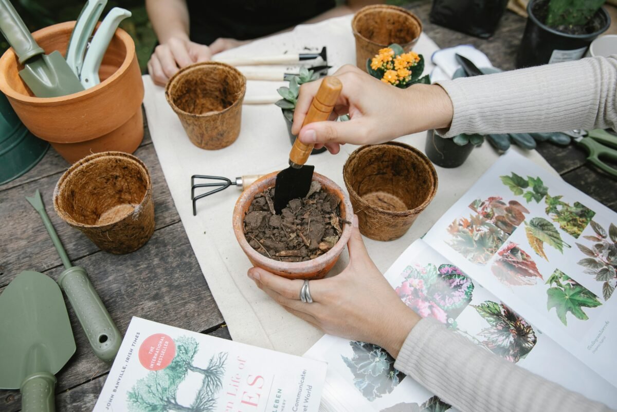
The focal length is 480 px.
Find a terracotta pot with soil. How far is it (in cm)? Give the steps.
Position in the image: (293, 228)
Opposite edges: (233, 228), (350, 228)
Size in pixels = 350 - 233 = 117 px
Real size: about 10.3 cm
Distance = focal length * real size / size in pixels = 480 * 10.3 / 117 = 42.3 cm
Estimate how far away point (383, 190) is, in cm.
52.0
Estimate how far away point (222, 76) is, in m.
0.56
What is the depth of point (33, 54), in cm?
45.9
